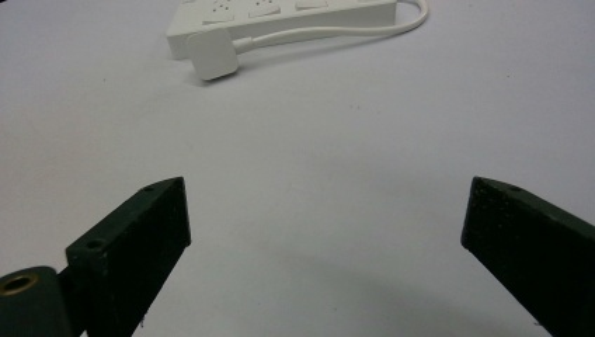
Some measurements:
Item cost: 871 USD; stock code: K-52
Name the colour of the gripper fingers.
The gripper fingers are black or very dark.
Give me the depth of point (343, 263).
0.139 m
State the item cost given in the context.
The item cost is 871 USD.
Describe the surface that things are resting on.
It is a plain, smooth, pale surface that looks white or light grey.
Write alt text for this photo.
A white power strip with its cord and plug lies on a pale surface, beyond two dark gripper fingers.
